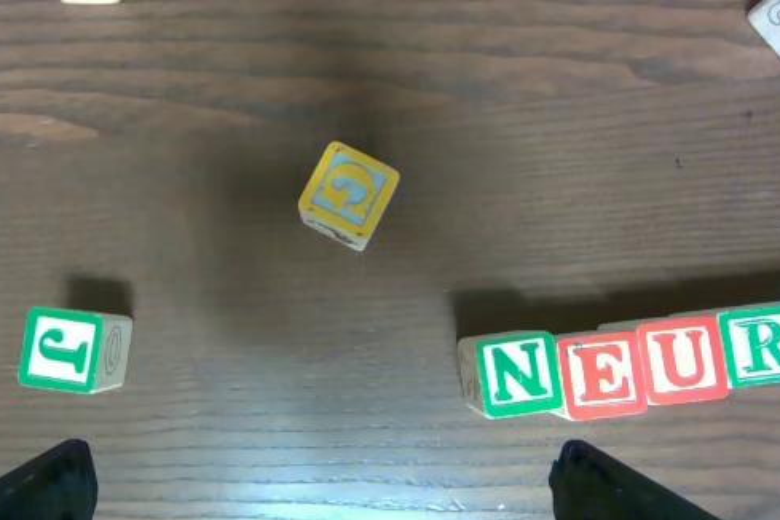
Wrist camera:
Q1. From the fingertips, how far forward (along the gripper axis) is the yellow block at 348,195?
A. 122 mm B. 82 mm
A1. A

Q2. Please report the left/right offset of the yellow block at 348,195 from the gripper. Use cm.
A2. right 1.1 cm

